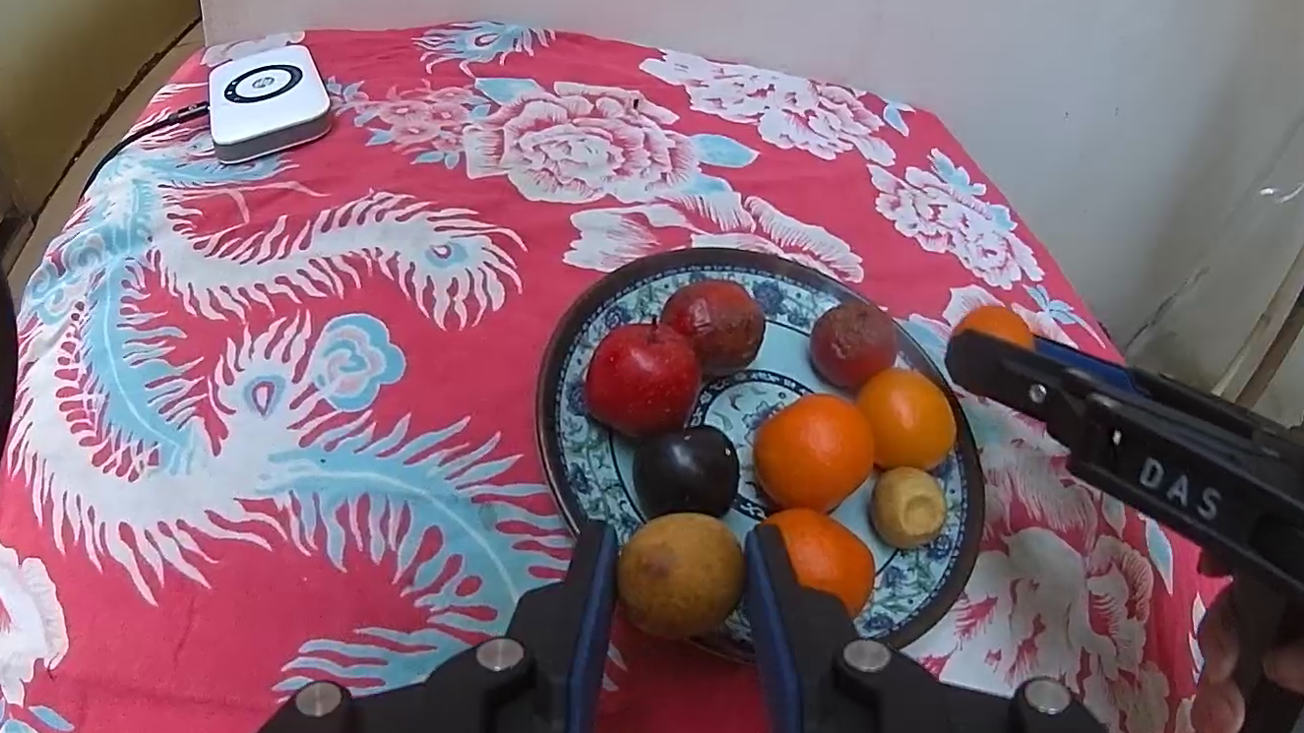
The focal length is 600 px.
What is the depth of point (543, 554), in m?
0.150
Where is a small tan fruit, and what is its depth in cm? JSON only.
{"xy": [909, 506], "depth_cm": 16.2}
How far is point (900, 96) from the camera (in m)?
0.423
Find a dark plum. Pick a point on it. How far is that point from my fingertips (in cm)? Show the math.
Where the fingertips would meet: pixel (672, 543), depth ≈ 13.1 cm
Dark plum: pixel (686, 471), depth ≈ 14.7 cm
Ahead = object depth - fingertip depth = 14.7 - 13.1 = 1.6 cm
Right of the fingertips ≈ 0.3 cm
Down from the fingertips ≈ -1.4 cm
Distance = sqrt(ahead^2 + right^2 + down^2) = sqrt(1.6^2 + 0.3^2 + (-1.4)^2) = 2.1 cm
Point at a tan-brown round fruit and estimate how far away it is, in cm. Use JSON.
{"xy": [681, 575], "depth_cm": 10.8}
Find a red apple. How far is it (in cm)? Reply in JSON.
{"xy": [644, 376], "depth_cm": 15.3}
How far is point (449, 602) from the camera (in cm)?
13.5
